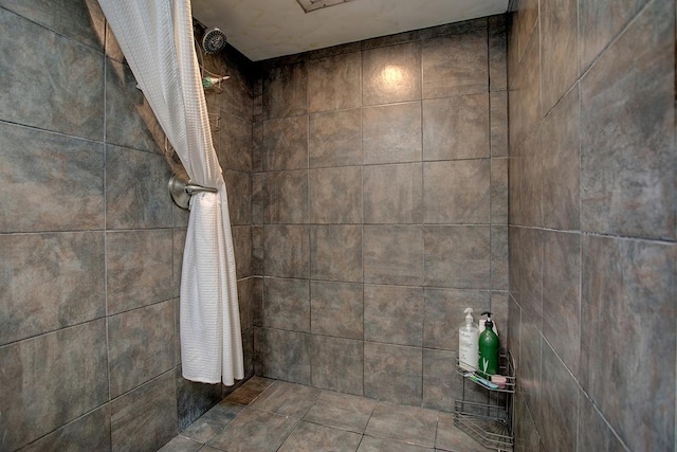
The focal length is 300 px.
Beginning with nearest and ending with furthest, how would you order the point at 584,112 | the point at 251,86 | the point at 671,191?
the point at 671,191 → the point at 584,112 → the point at 251,86

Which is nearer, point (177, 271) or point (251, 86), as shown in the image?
point (177, 271)

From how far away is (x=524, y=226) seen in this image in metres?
1.13

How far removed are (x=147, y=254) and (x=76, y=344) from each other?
0.38 metres

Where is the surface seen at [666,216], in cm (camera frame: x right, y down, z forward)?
(41, -1, 37)

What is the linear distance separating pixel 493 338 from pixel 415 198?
0.75 m

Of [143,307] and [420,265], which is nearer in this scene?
[143,307]

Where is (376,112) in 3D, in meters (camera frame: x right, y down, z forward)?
(0.21, -0.62, 1.63)

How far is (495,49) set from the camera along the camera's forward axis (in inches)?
57.5

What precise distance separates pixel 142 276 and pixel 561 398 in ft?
4.78

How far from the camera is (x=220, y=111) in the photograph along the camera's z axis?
1651mm

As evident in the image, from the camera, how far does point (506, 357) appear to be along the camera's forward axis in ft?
4.70

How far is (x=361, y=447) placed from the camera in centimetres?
132

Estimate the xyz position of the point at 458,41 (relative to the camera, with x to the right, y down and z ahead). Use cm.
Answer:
(61, -94, 151)

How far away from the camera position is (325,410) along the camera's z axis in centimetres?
158

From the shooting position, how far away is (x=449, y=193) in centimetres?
152

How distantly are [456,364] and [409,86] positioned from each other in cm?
147

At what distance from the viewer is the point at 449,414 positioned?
1530mm

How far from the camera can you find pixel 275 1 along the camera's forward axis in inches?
53.7

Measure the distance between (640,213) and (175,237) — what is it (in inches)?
59.8

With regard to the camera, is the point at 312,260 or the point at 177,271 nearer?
the point at 177,271

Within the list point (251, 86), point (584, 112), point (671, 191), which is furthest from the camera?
point (251, 86)

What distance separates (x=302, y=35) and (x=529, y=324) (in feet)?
5.67
